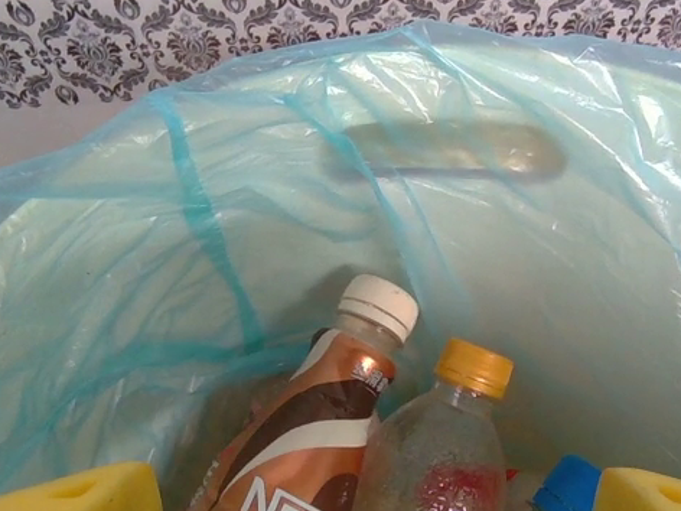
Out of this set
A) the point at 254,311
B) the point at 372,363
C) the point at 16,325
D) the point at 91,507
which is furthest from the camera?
the point at 254,311

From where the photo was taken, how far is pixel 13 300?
6.20 inches

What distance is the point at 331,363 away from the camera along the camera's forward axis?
0.706 feet

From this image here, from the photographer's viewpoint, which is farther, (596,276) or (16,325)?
(596,276)

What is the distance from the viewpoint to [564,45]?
0.171 m

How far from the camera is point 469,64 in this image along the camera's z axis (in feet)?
0.590

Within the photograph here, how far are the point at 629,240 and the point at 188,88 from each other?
5.94 inches

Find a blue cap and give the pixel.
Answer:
(566,490)

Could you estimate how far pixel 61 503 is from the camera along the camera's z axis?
0.249 feet

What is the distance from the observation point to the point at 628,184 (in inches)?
7.09

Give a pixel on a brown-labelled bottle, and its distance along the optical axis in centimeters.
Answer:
(280,490), 18.7 centimeters

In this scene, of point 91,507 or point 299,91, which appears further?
point 299,91

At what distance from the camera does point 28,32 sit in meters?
0.342

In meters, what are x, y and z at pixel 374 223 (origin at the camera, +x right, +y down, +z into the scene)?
(0.014, -0.013, 0.227)

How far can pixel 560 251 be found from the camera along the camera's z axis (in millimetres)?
207

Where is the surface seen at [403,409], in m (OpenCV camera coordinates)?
(0.027, 0.067, 0.243)

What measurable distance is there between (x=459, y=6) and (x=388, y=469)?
0.261m

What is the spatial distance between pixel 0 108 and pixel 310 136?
0.288 metres

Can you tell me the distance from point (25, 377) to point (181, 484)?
8.1 cm
